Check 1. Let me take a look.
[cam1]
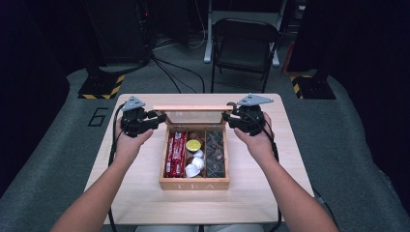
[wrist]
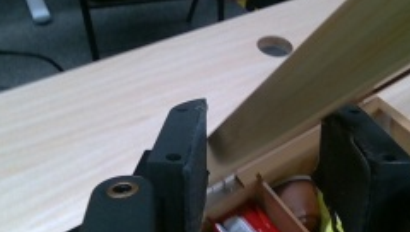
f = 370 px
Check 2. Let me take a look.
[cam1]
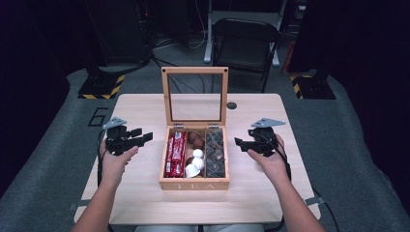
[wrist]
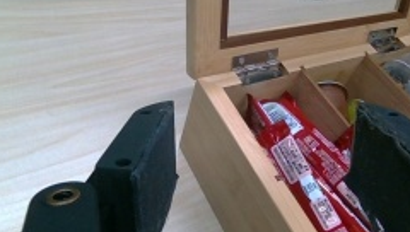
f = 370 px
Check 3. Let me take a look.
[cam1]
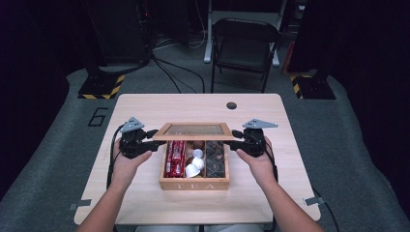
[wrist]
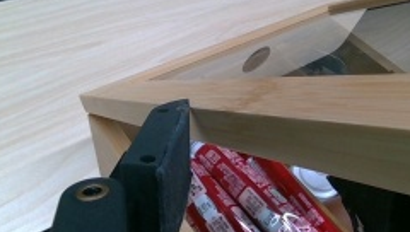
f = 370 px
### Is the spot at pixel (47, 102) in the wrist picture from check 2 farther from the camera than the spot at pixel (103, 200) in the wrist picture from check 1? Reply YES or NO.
YES

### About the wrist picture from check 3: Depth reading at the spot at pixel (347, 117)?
roughly 2.8 in

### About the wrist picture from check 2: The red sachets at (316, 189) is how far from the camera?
roughly 7.6 in

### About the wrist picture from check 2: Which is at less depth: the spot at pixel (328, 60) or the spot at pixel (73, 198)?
the spot at pixel (73, 198)

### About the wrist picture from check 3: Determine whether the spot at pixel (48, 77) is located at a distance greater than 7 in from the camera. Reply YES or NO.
YES

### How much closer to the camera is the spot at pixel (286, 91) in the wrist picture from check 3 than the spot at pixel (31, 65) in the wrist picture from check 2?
8.5 in

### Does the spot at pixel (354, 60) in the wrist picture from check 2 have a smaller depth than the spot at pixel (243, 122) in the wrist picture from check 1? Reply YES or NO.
NO

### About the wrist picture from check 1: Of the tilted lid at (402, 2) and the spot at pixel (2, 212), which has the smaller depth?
the tilted lid at (402, 2)

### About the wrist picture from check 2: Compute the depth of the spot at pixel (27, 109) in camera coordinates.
roughly 11.1 in

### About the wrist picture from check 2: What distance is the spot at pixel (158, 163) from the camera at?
roughly 3.5 in

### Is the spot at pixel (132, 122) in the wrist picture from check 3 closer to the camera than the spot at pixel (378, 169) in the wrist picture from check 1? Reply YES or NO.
NO

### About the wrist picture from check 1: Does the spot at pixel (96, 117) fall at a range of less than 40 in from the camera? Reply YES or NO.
YES

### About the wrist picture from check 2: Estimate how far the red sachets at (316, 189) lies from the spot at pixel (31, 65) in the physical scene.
roughly 9.6 in

